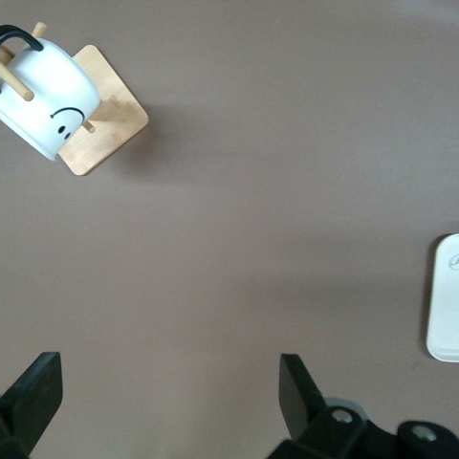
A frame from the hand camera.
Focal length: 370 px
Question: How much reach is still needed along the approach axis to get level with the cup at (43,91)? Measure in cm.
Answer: ~19.8cm

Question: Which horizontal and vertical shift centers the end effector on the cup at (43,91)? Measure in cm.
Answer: left 13.2cm, up 17.9cm

